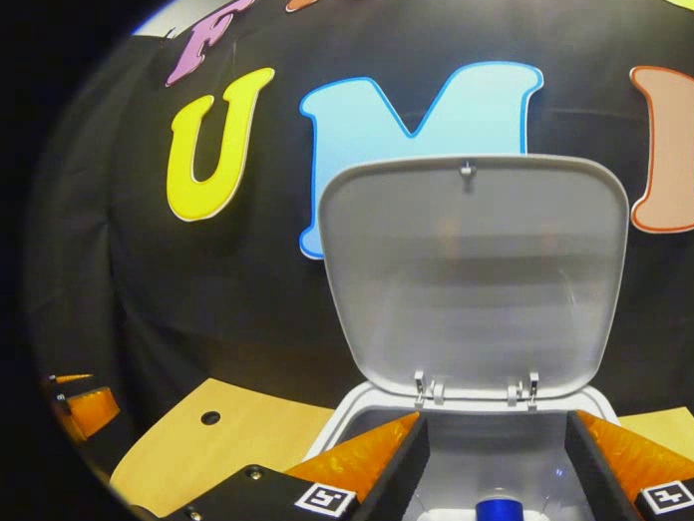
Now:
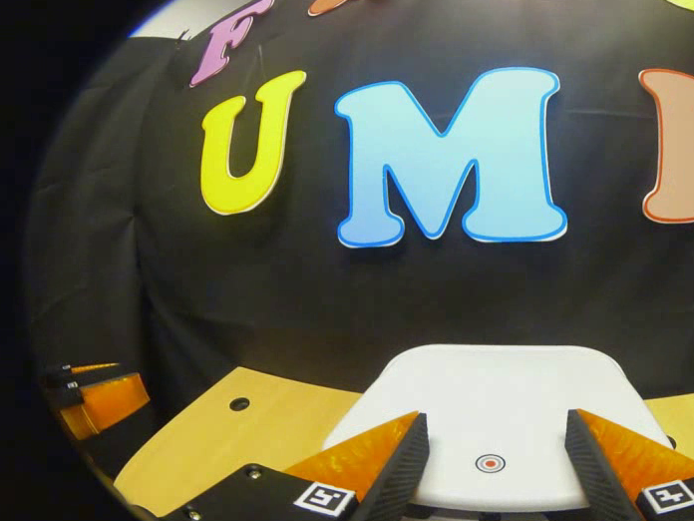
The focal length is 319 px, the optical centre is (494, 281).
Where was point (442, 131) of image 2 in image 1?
[412, 131]
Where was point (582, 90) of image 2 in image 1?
[568, 87]
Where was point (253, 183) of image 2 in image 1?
[216, 187]
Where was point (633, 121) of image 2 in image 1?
[622, 122]
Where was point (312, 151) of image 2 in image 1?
[276, 153]
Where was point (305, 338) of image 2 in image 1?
[272, 353]
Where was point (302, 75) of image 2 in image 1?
[270, 72]
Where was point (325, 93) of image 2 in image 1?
[292, 91]
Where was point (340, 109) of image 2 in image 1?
[305, 107]
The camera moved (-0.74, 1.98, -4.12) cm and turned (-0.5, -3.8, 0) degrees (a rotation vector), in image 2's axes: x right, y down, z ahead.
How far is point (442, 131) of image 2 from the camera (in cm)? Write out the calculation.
Same point in image 1: (412, 131)
Lens distortion: too large to triangulate
Estimated depth ≈ 41.3 cm
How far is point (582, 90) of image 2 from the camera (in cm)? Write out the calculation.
Same point in image 1: (568, 87)
Lens distortion: too large to triangulate
Estimated depth ≈ 38.3 cm
